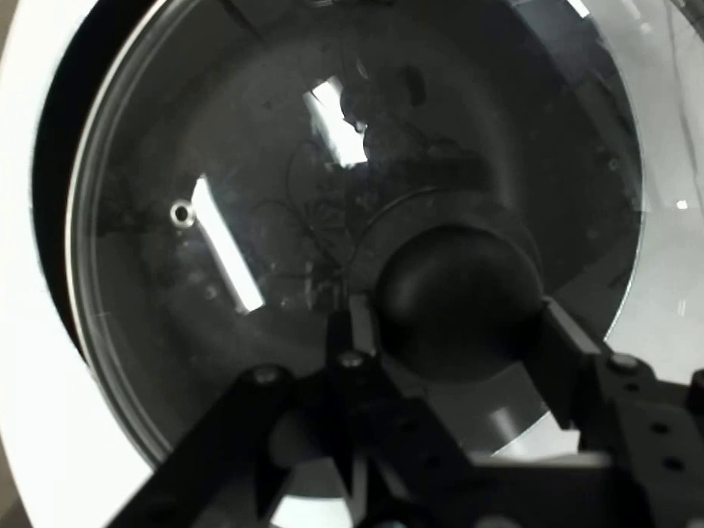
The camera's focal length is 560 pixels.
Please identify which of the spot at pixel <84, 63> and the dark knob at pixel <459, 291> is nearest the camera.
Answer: the dark knob at pixel <459, 291>
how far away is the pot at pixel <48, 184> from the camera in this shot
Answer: roughly 19.9 cm
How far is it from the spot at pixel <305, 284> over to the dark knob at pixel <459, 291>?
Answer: roughly 7.6 cm
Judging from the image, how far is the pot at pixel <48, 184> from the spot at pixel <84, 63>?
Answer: roughly 4.4 cm
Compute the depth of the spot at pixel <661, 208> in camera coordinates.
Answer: roughly 33.8 cm
